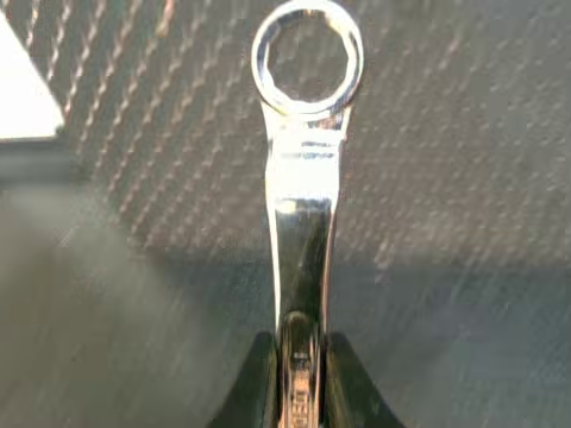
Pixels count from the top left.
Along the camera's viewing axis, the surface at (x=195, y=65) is 10.2 in out.
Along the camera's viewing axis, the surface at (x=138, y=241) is 16.1 in out.
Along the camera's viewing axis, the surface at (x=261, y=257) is 14.4 in out.
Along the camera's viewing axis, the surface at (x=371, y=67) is 9.4 in out.
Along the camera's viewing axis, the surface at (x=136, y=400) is 11.5 in out.
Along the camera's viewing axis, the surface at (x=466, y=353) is 10.7 in out.
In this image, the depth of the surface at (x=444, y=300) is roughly 11.9 in.
